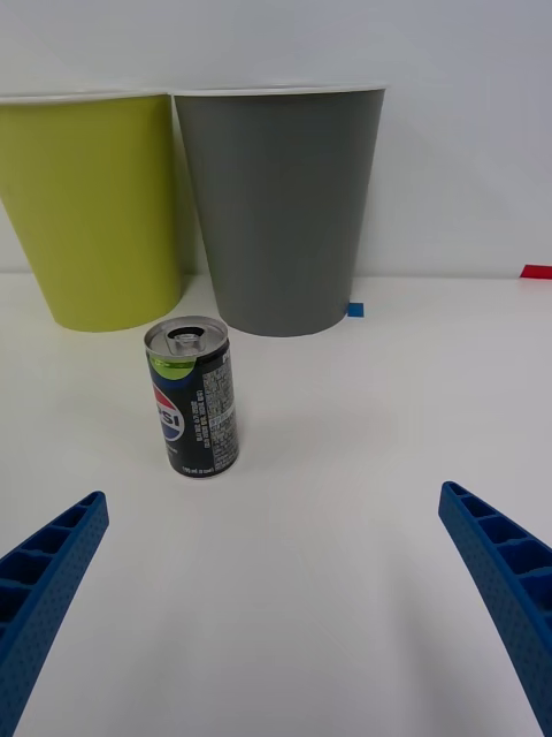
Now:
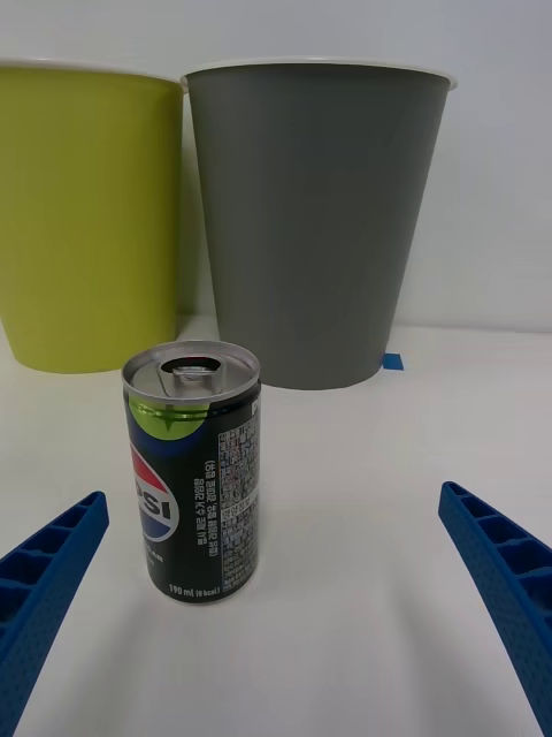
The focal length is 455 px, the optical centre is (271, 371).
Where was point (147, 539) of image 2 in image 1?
[166, 439]
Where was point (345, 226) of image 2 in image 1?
[302, 211]
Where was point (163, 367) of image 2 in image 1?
[169, 335]
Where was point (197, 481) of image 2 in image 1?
[192, 403]
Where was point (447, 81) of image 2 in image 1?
[382, 90]
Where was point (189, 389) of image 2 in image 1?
[185, 349]
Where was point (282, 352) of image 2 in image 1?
[262, 309]
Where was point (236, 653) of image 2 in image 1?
[223, 503]
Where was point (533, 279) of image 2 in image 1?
[481, 232]
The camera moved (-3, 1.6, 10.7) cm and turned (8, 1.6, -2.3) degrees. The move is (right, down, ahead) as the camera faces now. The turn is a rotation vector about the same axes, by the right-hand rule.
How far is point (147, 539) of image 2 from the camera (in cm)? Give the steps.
Same point in image 1: (166, 439)
Lens distortion: small
Corrected for the turn = (166, 439) rotated by (-8, -1.6, 2.3) degrees = (145, 502)
Disparity in y = 502 - 539 = -37 px
Pixels from centre = 502 - 371 = 131 px
Depth = (focal length * move down - pixels from centre * move ahead) / disparity = (455 * 1.6 - 131 * 10.7) / (-37) = (728 - 1401.7) / (-37) = -673.7 / (-37) = 18.2 cm
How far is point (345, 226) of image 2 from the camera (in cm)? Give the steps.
Same point in image 1: (302, 211)
Lens distortion: small
Corrected for the turn = (302, 211) rotated by (-8, -1.6, 2.3) degrees = (293, 281)
Disparity in y = 281 - 226 = 55 px
Pixels from centre = 281 - 371 = -90 px
Depth = (focal length * move down - pixels from centre * move ahead) / disparity = (455 * 1.6 - (-90) * 10.7) / 55 = (728 - (-963)) / 55 = 1691 / 55 = 30.7 cm
